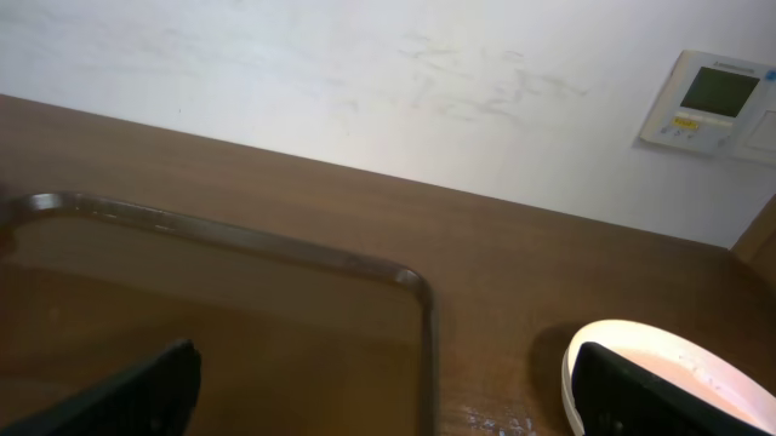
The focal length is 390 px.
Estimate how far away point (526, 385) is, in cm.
31.5
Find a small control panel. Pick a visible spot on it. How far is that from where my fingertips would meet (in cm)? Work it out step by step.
Where the fingertips would meet: pixel (383, 360), depth ≈ 9.5 cm
Small control panel: pixel (715, 102), depth ≈ 52.9 cm
Ahead = object depth − fingertip depth = 52.9 − 9.5 = 43.4 cm
Right of the fingertips ≈ 45.1 cm
Down from the fingertips ≈ -19.0 cm
Distance = √(ahead² + right² + down²) = √(43.4² + 45.1² + (-19.0)²) = 65.4 cm
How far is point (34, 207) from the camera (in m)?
0.38
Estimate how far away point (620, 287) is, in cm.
47.4
